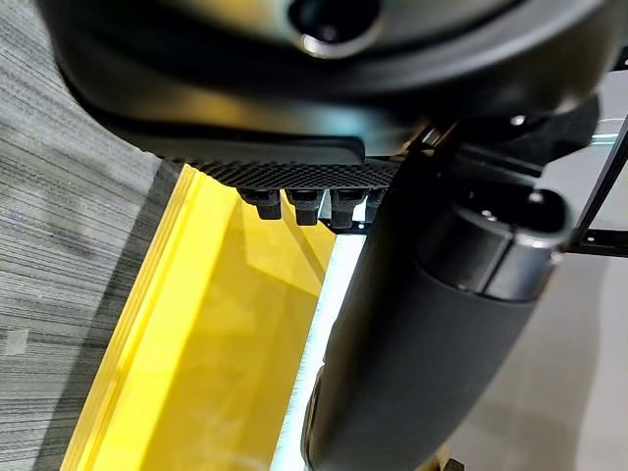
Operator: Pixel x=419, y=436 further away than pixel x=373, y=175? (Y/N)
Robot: N.
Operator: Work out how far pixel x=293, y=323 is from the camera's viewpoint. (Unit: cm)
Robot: About 69.2 cm from the camera.
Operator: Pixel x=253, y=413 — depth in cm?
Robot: I'd say 60.9 cm.
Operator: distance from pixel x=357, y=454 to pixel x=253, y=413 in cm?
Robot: approx 62.5 cm
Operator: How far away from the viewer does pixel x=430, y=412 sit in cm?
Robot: 6.5 cm, roughly.
